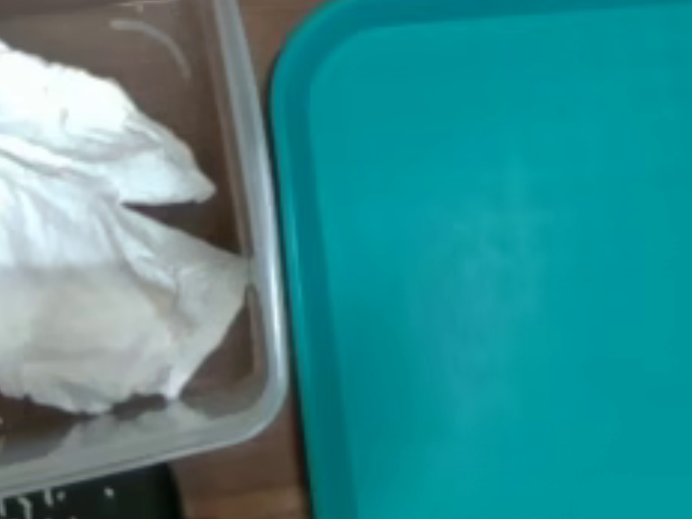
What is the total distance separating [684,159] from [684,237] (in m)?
0.03

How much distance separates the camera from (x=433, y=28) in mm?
408

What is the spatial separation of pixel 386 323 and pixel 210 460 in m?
0.09

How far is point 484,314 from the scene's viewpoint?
0.40 meters

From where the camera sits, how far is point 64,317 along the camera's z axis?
372 millimetres

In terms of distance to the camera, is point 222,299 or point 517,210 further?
point 517,210

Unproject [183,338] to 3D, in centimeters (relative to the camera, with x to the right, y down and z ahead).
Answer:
(-6.0, 2.9, 37.5)

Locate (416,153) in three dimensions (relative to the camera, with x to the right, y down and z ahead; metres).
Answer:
(0.030, -0.045, 0.404)

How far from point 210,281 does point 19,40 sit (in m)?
0.13

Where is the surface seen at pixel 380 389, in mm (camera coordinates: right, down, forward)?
(15, 52, 396)

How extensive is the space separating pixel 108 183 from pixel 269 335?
108 millimetres

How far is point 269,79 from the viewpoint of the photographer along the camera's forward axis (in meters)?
0.40

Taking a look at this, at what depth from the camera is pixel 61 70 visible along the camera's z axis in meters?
0.38

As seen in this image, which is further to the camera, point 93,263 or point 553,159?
point 553,159

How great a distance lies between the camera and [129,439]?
0.31m

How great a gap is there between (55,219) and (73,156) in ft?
0.08

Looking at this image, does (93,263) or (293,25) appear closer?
(93,263)

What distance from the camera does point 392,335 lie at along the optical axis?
398mm

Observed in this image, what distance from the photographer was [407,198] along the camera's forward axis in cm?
40.2

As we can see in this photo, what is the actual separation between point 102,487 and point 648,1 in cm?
30.3

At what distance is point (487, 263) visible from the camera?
402 mm
